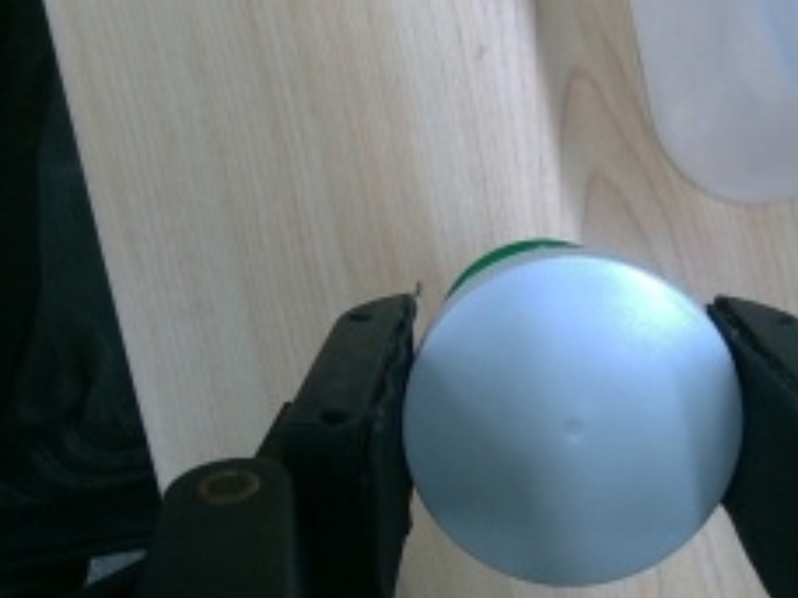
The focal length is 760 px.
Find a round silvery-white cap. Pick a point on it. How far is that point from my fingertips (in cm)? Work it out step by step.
Where the fingertips would meet: at (555, 351), depth ≈ 11.2 cm
Round silvery-white cap: at (572, 400), depth ≈ 8.6 cm
Ahead = object depth - fingertip depth = 8.6 - 11.2 = -2.6 cm
Right of the fingertips ≈ 0.0 cm
Down from the fingertips ≈ 0.4 cm
Total distance = √(ahead² + right² + down²) = √((-2.6)² + 0.0² + 0.4²) = 2.6 cm
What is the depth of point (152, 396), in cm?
20.6
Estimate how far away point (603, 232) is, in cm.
20.7
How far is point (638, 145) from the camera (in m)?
0.21
